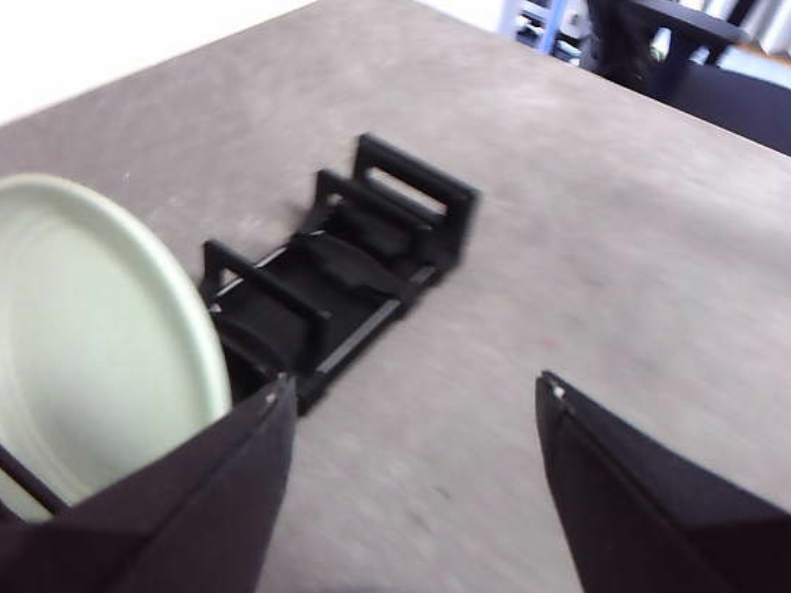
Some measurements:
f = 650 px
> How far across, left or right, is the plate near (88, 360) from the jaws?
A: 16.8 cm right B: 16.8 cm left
B: 16.8 cm left
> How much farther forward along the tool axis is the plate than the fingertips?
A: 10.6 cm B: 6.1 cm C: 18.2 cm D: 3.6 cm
C: 18.2 cm
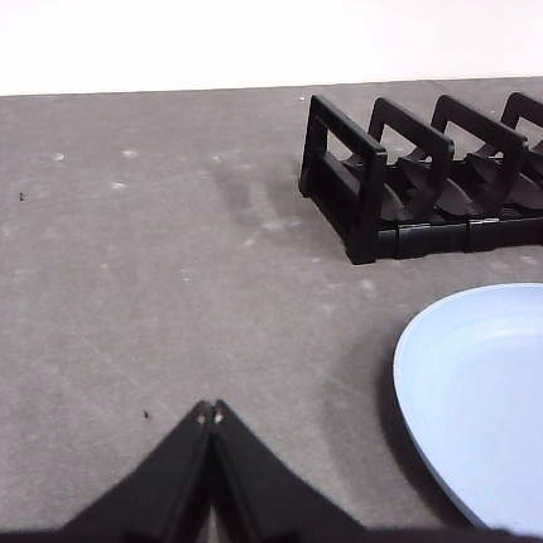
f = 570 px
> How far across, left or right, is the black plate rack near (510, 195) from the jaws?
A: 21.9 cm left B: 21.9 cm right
B: 21.9 cm right
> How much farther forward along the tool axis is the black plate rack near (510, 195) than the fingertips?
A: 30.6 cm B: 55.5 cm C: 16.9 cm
A: 30.6 cm
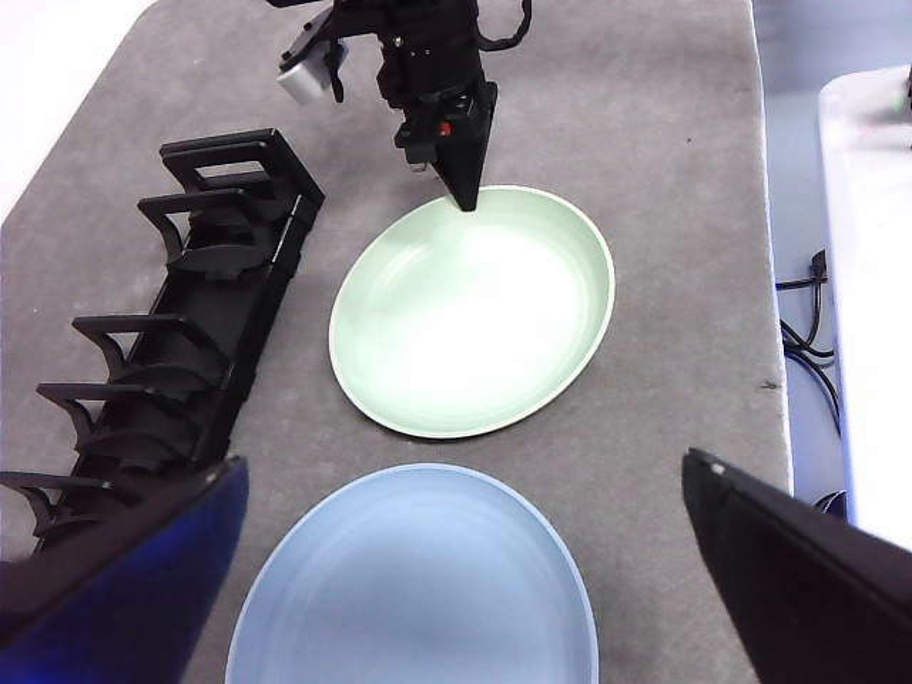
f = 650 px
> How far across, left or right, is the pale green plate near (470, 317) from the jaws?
0.3 cm right
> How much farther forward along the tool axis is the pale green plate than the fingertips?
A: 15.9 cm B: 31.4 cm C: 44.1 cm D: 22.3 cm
B: 31.4 cm
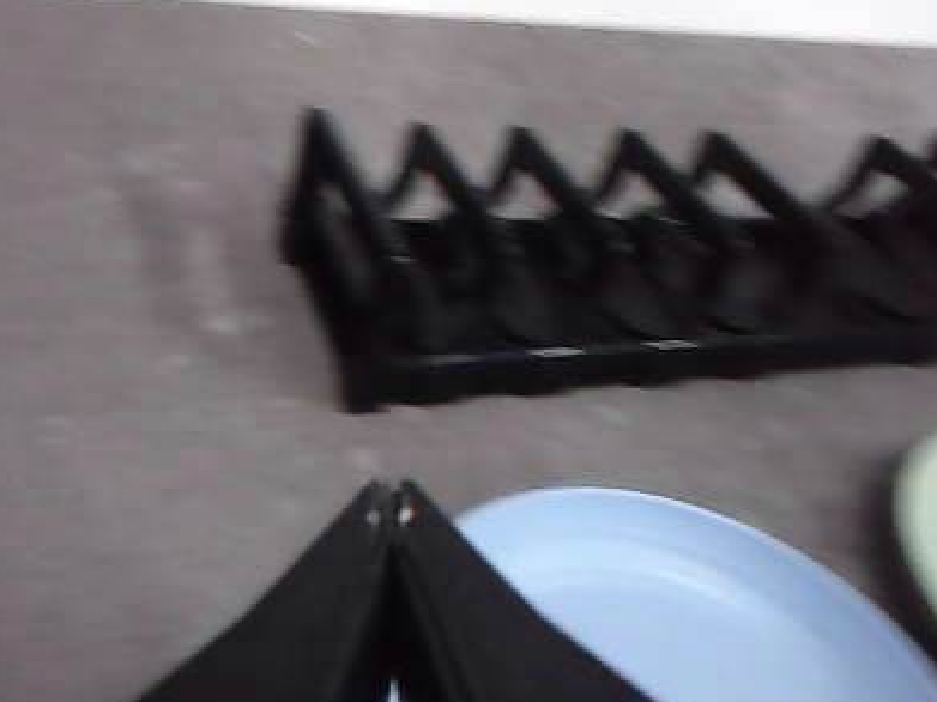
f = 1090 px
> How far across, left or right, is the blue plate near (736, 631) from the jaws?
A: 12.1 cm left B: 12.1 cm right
B: 12.1 cm right
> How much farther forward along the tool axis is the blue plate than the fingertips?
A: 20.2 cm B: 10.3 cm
A: 20.2 cm
